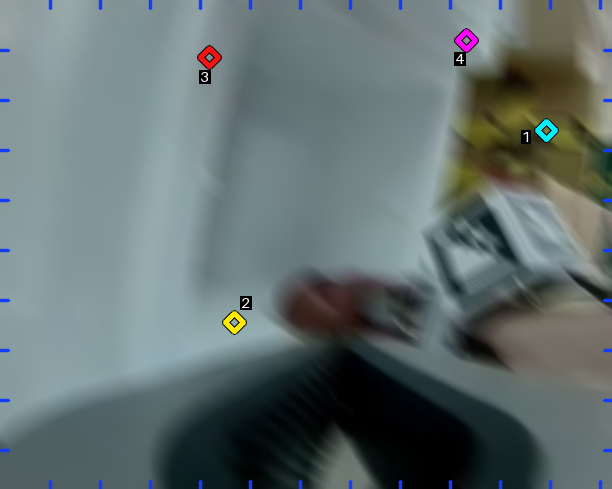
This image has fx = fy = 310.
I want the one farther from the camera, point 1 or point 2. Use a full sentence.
Measured from the camera, the farther of point 1 and point 2 is point 1.
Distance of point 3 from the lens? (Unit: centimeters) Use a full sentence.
The distance from the camera to point 3 is 15.2 centimeters.
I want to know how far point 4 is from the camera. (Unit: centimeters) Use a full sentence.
In this image, the depth of point 4 is roughly 22.2 centimeters.
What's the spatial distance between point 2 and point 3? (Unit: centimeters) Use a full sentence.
Point 2 and point 3 sit about 28.2 centimeters from each other.
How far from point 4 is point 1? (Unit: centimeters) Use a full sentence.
The distance separating point 1 and point 4 is roughly 40.8 centimeters.
